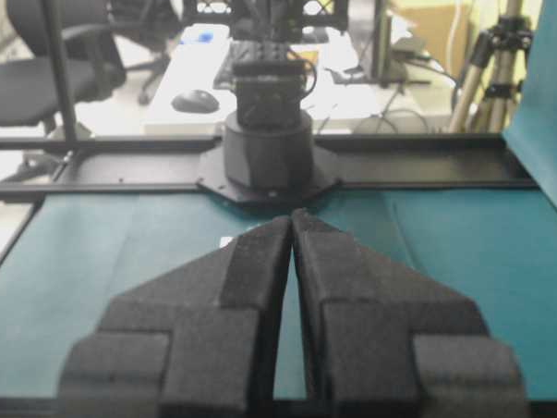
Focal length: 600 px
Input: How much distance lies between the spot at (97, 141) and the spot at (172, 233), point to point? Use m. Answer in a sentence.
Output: The segment joining the spot at (97, 141) and the spot at (172, 233) has a length of 0.274 m.
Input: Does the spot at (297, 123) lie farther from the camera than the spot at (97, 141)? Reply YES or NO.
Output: NO
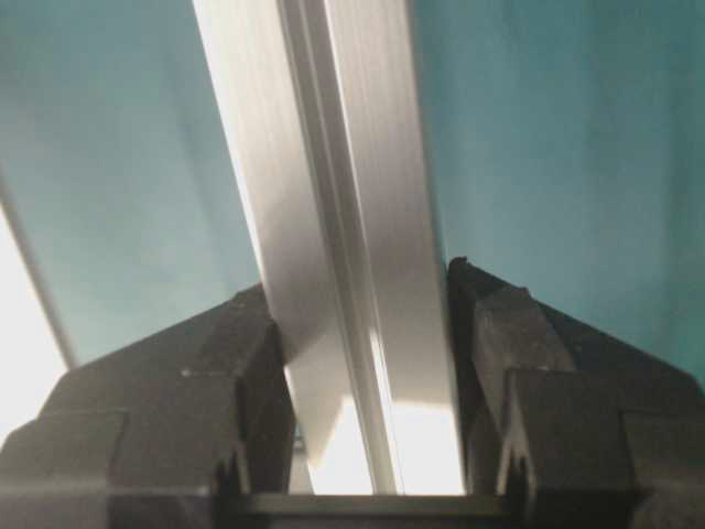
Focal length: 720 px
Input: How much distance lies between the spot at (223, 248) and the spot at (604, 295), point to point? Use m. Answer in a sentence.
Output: The segment joining the spot at (223, 248) and the spot at (604, 295) has a length of 0.256 m.
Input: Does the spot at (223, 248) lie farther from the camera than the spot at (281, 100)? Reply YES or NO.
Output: YES
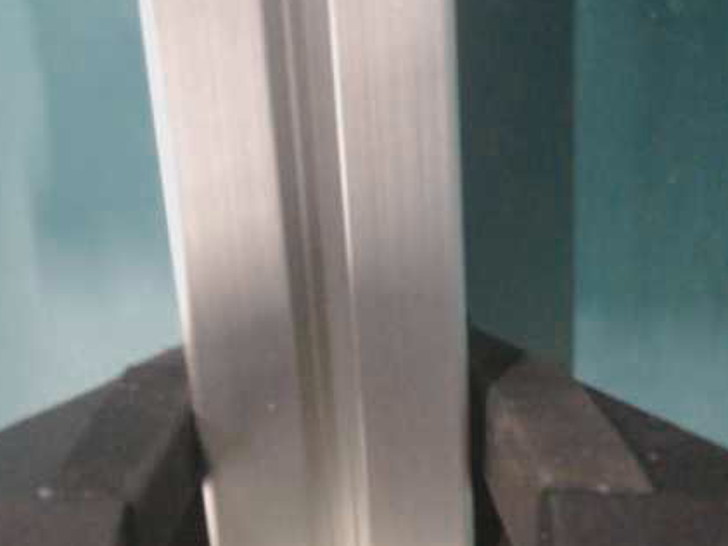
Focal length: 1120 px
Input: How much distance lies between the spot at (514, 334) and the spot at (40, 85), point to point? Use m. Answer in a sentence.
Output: The segment joining the spot at (514, 334) and the spot at (40, 85) has a length of 0.079 m.
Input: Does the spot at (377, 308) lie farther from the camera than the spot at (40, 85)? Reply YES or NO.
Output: NO
